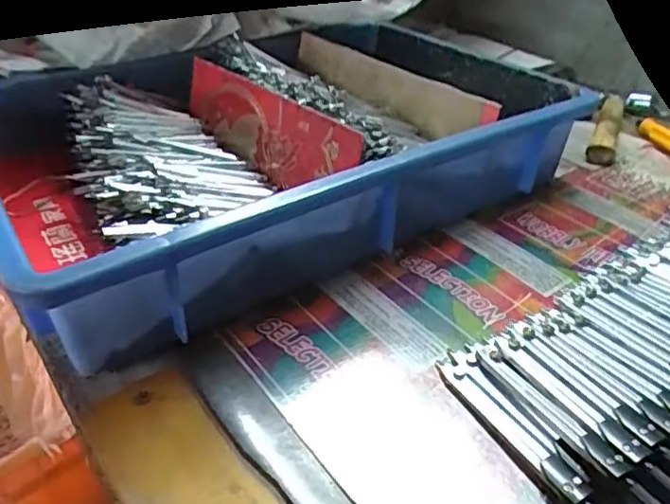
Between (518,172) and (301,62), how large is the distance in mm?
256

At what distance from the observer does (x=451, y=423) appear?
0.291 metres

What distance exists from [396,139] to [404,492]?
220 mm

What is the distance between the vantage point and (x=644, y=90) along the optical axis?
0.605m

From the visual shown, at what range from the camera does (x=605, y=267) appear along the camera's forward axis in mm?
392

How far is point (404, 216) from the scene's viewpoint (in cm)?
38.1

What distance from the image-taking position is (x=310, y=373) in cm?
31.8

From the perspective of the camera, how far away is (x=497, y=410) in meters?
0.295

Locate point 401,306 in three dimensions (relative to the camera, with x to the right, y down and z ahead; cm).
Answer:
(4.1, 3.4, 36.0)

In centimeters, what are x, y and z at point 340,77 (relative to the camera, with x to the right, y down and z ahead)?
(0.5, -15.8, 52.3)

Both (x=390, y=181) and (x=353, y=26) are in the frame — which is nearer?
(x=390, y=181)

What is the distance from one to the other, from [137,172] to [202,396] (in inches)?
7.13

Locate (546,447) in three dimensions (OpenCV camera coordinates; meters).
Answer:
(0.099, 0.091, 0.271)

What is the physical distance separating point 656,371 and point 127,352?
277mm

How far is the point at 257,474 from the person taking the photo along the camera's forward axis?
0.265 meters

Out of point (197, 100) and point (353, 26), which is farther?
point (353, 26)

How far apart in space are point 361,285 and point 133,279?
0.492 feet

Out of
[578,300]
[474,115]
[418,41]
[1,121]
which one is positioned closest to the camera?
[578,300]

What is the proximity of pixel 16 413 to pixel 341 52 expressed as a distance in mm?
591

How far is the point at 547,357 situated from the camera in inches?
12.33

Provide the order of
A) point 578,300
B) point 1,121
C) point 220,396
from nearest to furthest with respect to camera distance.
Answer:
point 220,396 < point 578,300 < point 1,121

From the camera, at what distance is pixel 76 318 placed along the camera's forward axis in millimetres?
272

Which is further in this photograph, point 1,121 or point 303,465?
point 1,121
